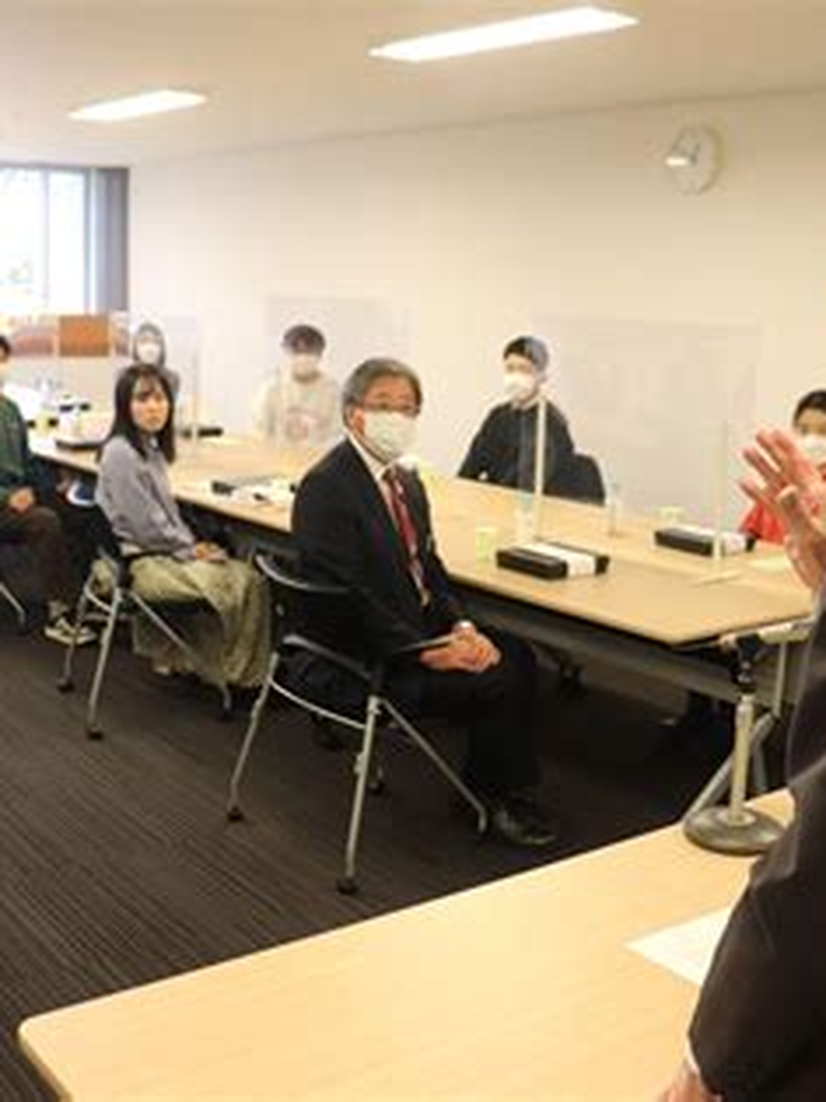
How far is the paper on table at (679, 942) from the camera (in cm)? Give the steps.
Endpoints: (727, 908), (692, 984)
Actual size ≈ 10.4 cm
Size in the image = √((727 - 692)² + (984 - 908)²) = 84 px
Focal length ≈ 1370 px
Distance from the camera = focal length · actual size / size in the image = 1370 · 10.4 / 84 = 169.6 cm
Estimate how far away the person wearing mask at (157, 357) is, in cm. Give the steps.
Endpoints: (149, 322), (177, 397)
Actual size ≈ 42.1 cm
Size in the image = √((177 - 149)² + (397 - 322)²) = 80 px
Distance from the camera = focal length · actual size / size in the image = 1370 · 42.1 / 80 = 721.0 cm
